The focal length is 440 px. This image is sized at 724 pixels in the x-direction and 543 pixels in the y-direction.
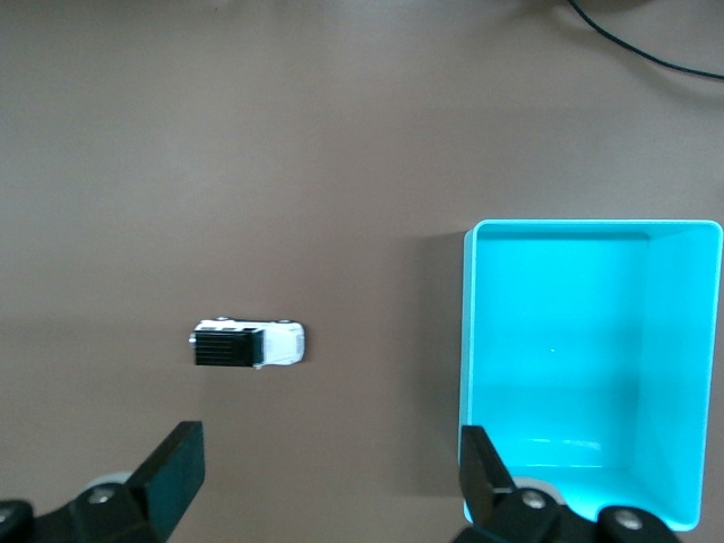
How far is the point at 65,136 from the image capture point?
537 millimetres

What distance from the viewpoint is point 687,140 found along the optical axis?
1.663ft

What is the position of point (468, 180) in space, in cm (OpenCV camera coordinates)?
(12.4, -11.1, 52.2)

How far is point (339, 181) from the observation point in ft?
1.73

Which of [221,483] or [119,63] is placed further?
[221,483]

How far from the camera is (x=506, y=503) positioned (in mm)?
104

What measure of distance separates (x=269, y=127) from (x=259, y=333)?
0.804 ft

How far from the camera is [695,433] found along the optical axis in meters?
0.46

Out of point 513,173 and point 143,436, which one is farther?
point 143,436

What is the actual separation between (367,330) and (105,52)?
46.4cm

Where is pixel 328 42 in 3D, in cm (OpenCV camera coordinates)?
(-4.3, -27.2, 51.3)

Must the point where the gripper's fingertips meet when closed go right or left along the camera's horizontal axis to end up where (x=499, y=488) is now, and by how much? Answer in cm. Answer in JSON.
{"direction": "right", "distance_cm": 4.6}

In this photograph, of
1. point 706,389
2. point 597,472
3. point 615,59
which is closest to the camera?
point 706,389

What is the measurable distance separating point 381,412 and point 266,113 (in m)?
0.40

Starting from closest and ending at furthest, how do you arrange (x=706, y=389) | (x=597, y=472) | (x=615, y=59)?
(x=706, y=389) < (x=615, y=59) < (x=597, y=472)

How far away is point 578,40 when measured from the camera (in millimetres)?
501

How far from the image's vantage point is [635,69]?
1.645 ft

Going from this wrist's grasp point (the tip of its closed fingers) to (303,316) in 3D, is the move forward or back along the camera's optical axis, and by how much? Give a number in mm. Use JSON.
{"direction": "forward", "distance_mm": 383}

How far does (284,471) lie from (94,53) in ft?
1.88

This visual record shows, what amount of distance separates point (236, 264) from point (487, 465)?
47.0 centimetres

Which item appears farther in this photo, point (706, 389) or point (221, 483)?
point (221, 483)

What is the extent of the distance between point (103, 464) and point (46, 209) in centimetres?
34.1

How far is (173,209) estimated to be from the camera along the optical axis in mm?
540

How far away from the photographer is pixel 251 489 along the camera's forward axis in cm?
57.4

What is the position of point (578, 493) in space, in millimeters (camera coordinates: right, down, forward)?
(254, 262, 515)

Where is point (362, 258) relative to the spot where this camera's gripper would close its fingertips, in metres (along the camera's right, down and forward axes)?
(0.008, -0.078, 0.373)

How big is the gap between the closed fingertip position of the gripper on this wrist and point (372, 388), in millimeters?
399
